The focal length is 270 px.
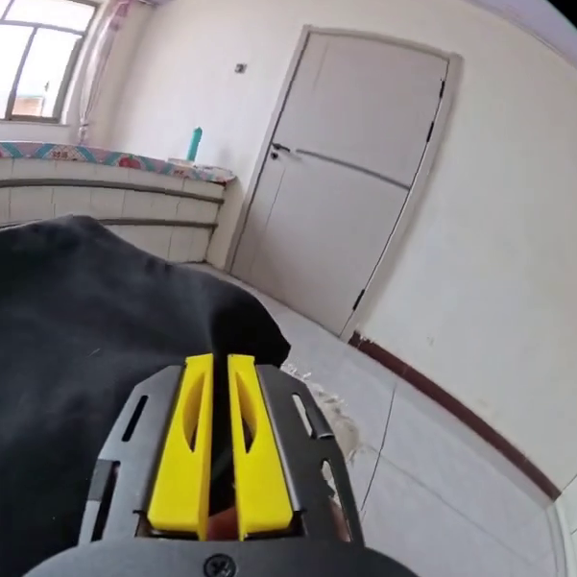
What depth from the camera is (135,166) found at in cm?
192.8

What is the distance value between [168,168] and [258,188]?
37.72 inches

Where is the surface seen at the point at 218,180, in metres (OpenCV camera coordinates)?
(-0.700, -1.202, 2.830)

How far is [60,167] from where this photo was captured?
53.96 inches

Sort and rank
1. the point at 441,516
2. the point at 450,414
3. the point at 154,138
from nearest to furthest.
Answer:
the point at 441,516
the point at 450,414
the point at 154,138

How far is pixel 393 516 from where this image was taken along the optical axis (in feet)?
3.313

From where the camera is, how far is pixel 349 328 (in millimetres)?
2653

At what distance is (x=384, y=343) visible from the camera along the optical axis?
2.527 meters

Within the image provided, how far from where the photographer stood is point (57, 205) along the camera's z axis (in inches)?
57.01

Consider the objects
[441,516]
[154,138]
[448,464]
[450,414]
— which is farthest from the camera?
[154,138]

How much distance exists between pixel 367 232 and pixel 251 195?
1256mm

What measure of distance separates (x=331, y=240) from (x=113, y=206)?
1920mm

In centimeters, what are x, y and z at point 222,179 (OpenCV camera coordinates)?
(-66.6, -122.2, 286.5)

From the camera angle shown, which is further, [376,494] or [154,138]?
[154,138]

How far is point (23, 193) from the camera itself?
1.193 m

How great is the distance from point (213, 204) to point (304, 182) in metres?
1.030

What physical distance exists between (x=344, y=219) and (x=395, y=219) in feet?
1.499

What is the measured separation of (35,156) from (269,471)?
7.039 ft

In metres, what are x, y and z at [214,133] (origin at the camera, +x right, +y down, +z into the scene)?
(-0.756, -1.854, 2.932)

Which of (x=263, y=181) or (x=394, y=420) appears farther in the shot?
(x=263, y=181)

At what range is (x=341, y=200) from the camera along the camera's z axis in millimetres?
2515

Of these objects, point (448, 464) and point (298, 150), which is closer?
point (448, 464)

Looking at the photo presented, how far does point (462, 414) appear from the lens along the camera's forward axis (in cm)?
220.0
